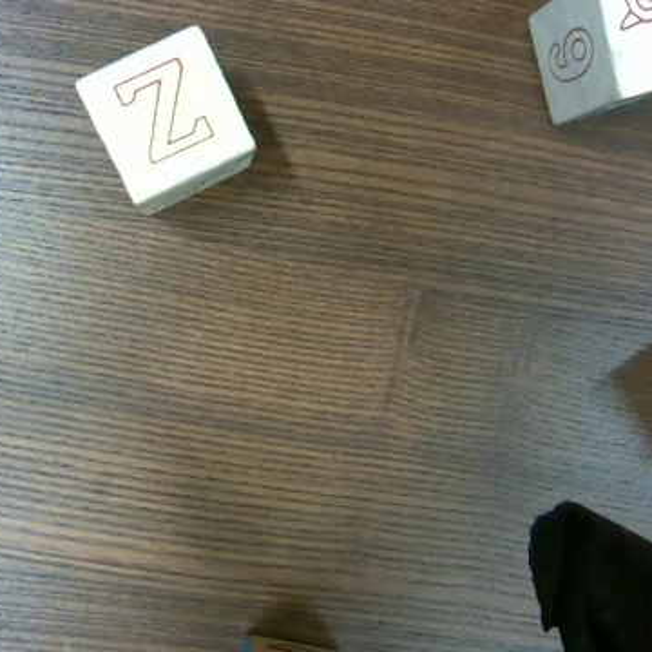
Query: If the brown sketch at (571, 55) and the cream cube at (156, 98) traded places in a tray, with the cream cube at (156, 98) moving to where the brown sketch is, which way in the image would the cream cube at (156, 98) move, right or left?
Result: right
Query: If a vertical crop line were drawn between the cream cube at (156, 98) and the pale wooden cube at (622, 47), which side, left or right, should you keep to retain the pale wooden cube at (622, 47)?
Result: right
